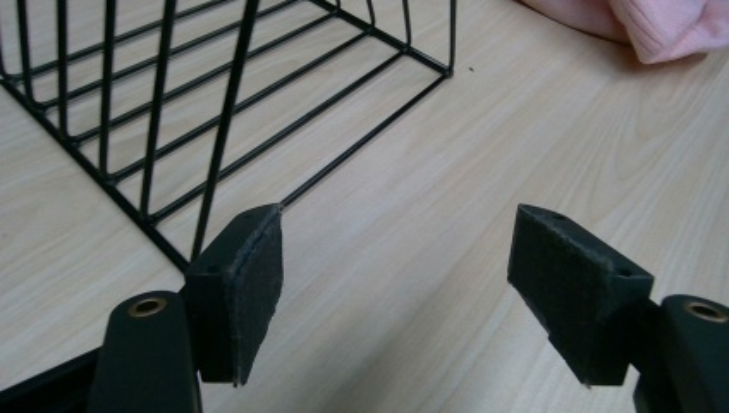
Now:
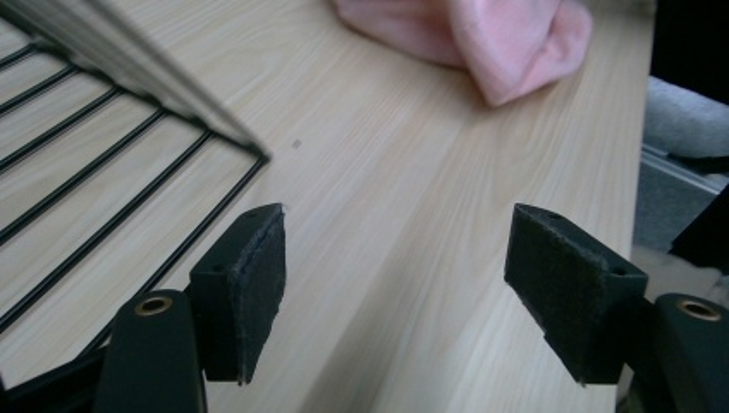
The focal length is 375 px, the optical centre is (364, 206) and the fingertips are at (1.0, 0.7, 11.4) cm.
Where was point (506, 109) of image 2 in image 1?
[651, 72]
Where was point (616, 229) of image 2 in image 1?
out of view
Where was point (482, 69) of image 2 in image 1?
[637, 28]
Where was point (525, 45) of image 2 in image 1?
[679, 17]
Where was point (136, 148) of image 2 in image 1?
[345, 56]
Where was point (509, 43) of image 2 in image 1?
[666, 11]
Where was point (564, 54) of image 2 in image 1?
[714, 33]
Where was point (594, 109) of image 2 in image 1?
out of view
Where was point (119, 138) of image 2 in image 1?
[333, 47]
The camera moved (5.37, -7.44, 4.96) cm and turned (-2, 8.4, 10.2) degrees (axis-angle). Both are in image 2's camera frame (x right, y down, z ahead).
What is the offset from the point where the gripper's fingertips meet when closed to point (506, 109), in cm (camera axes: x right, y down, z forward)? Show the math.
Same point in image 1: (651, 72)
Lens distortion: small
With the camera's turn undone = (651, 72) rotated by (2, -8.4, -10.2) degrees = (550, 29)
Parallax in y = 29 - 109 = -80 px
Pixels from centre = 29 - 206 = -177 px
Depth = (focal length * move down - pixels from centre * move ahead) / parallax = (375 * (-7.44) - (-177) * 4.96) / (-80) = (-2790 - (-877.92)) / (-80) = -1912.08 / (-80) = 23.9 cm
Right of the camera = (x - centre x) * depth / focal length = (506 - 364) * 23.9 / 375 = 9.1 cm
Down from the camera = (y - centre y) * depth / focal length = (109 - 206) * 23.9 / 375 = -6.2 cm
From the fingertips = (right, down, depth) - fingertips = (9.1, -6.2, 23.9) - (1.0, 0.7, 11.4) = (8.1, -6.9, 12.5) cm
Is that point where the fingertips would close? no
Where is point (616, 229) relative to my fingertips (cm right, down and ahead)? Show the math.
Same point in image 1: out of view, so can't triangulate
Depth by eye ≈ 19.8 cm
Right of the camera = (x - centre x) * depth / focal length = (616 - 364) * 19.8 / 375 = 13.3 cm
Down from the camera = (y - centre y) * depth / focal length = (229 - 206) * 19.8 / 375 = 1.2 cm
From the fingertips = (right, down, depth) - fingertips = (13.3, 1.2, 19.8) - (1.0, 0.7, 11.4) = (12.3, 0.5, 8.4) cm
Is that point where the fingertips would close? no
